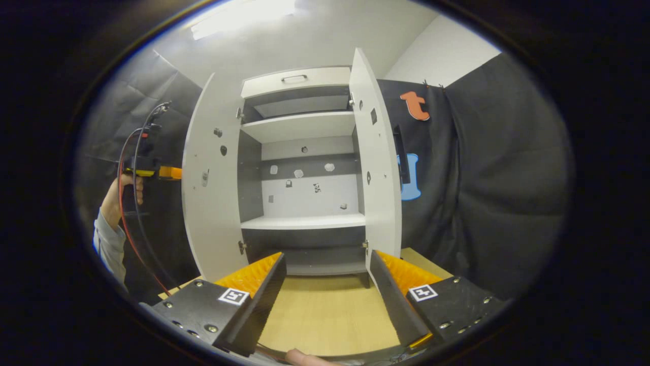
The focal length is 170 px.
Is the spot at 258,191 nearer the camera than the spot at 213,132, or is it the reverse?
The spot at 213,132.

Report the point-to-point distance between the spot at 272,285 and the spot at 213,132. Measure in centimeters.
20.3 centimetres.

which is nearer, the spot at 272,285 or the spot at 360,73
The spot at 272,285.

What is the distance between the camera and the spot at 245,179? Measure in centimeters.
26.3 centimetres.

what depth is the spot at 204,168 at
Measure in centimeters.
15.1 centimetres.

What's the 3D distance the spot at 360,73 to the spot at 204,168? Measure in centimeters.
22.2 centimetres.

